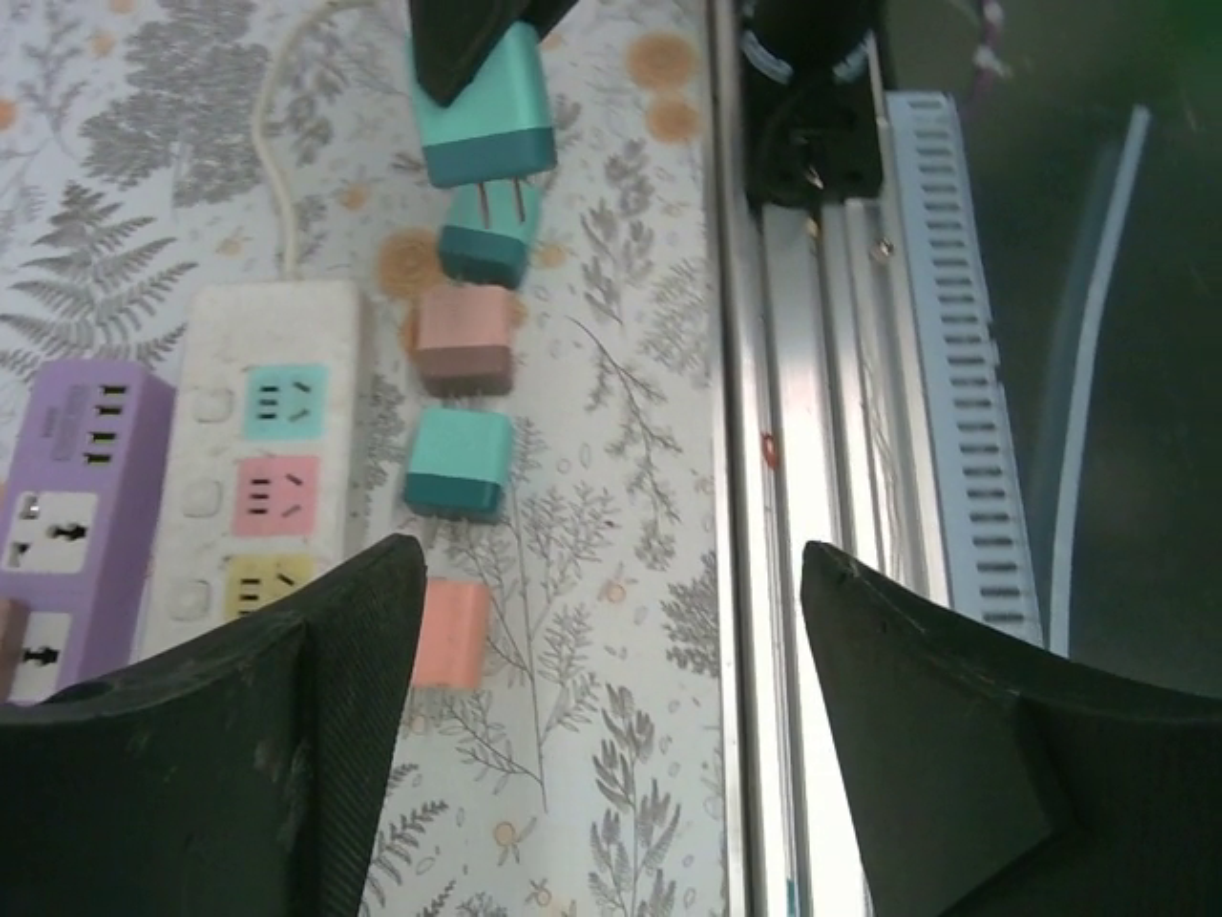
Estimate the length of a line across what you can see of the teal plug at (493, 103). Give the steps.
True size ≈ 4.3 cm
Endpoints: (416, 116), (546, 95)
Apparent size = √((546 - 416)² + (116 - 95)²) = 132 px
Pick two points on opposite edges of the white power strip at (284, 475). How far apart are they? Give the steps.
True size ≈ 8.0 cm
Endpoints: (171, 458), (361, 488)
Apparent size = √((361 - 171)² + (488 - 458)²) = 192 px
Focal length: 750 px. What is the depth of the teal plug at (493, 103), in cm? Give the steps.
Depth = focal length · true size / apparent size = 750 · 4.3 / 132 = 24.4 cm
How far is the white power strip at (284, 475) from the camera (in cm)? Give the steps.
Depth = focal length · true size / apparent size = 750 · 8.0 / 192 = 31.2 cm
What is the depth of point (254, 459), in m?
0.315
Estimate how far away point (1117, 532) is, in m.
0.337
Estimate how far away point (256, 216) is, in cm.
38.5
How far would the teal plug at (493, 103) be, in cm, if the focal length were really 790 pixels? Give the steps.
Depth = focal length · true size / apparent size = 790 · 4.3 / 132 = 25.7 cm
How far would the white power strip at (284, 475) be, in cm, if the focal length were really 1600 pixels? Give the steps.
Depth = focal length · true size / apparent size = 1600 · 8.0 / 192 = 66.7 cm
